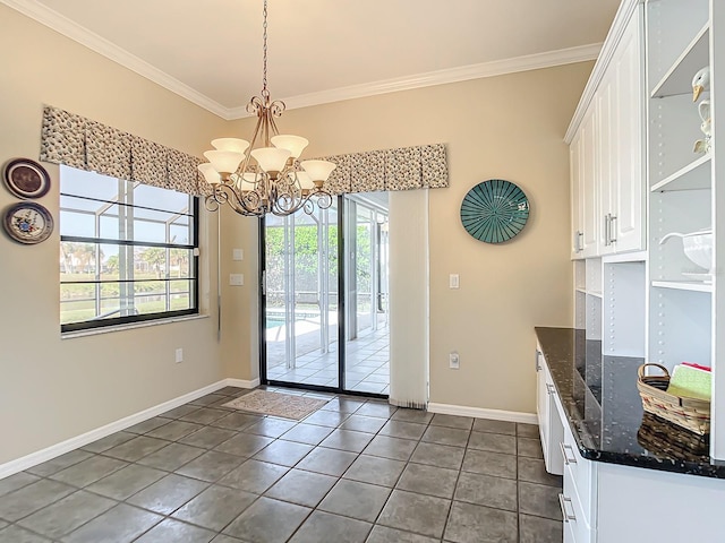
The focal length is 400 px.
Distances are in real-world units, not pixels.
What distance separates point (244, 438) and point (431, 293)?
1.91 meters

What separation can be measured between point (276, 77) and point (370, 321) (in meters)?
2.55

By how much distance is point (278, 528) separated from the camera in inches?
76.9

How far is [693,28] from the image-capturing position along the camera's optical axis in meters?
1.48

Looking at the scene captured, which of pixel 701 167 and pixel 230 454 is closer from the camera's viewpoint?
pixel 701 167

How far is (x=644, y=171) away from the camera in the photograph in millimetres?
1521

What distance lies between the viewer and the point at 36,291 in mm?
2617

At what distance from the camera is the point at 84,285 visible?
302cm

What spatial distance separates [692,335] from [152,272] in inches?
149

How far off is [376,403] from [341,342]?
702 millimetres

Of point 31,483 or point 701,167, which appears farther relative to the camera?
point 31,483

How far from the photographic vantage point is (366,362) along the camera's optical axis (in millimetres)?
4348

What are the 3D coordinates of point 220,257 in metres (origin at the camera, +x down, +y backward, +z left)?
(-0.15, -4.23, 1.51)

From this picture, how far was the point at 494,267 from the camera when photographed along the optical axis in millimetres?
3334

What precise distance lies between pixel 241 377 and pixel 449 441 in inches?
92.6

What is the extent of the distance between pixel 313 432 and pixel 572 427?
7.27 ft

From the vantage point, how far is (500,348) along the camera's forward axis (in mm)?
3344

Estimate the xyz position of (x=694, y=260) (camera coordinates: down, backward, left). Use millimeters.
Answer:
(-32, -1189, -992)

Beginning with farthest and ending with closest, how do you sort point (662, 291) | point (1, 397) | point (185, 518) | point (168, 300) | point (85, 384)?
point (168, 300) > point (85, 384) > point (1, 397) > point (185, 518) > point (662, 291)

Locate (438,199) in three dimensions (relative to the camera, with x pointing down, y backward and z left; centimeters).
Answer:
(-63, -349, -67)

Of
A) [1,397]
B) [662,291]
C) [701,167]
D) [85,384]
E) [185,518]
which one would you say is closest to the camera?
[701,167]

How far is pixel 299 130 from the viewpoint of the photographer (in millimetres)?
3979

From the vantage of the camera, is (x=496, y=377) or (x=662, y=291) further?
(x=496, y=377)
